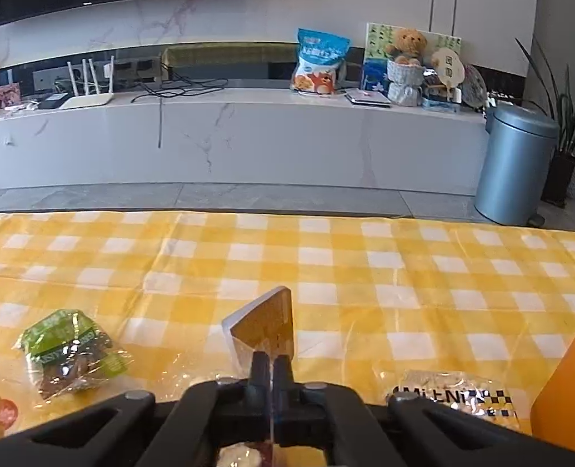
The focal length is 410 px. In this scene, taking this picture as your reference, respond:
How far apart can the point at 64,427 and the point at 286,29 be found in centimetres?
162.1

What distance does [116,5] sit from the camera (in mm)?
1369

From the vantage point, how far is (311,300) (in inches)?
12.77

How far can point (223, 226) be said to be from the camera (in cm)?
41.9

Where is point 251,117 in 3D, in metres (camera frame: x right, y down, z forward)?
(-0.118, -0.396, 1.383)

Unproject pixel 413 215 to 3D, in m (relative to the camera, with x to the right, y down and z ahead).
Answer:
(0.427, -0.064, 1.378)

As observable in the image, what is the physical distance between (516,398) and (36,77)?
1929 millimetres

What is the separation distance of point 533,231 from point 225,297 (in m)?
0.375

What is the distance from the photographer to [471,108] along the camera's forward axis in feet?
4.910

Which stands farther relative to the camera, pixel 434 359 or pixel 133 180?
pixel 133 180

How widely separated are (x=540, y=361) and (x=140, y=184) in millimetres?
1444

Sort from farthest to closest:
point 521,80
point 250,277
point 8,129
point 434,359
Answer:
point 521,80 > point 8,129 > point 250,277 > point 434,359

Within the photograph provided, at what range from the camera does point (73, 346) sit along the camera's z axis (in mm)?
229

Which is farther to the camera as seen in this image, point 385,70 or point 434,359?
point 385,70

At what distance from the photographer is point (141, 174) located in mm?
1454

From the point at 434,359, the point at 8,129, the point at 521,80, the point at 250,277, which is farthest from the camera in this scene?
the point at 521,80

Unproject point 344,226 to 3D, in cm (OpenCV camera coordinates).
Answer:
(5.8, -0.8, 42.9)

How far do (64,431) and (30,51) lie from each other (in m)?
1.917

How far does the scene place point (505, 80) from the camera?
5.055 ft

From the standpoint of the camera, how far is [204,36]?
1471mm

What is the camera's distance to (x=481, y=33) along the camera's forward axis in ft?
4.746

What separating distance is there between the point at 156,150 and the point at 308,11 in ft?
2.540

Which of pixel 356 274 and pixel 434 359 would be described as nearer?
pixel 434 359
